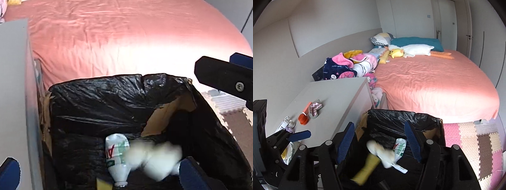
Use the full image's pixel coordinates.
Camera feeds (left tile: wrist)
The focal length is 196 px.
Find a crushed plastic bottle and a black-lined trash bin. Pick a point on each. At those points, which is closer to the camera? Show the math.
Crushed plastic bottle: pixel (116, 158), depth ≈ 47.0 cm
Black-lined trash bin: pixel (100, 95), depth ≈ 40.2 cm
Comparison: 40.2 < 47.0
Closer to the camera: black-lined trash bin
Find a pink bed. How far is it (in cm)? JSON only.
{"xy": [126, 28], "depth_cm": 91.9}
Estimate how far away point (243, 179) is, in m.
0.271
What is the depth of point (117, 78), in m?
0.403
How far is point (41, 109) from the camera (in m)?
0.366
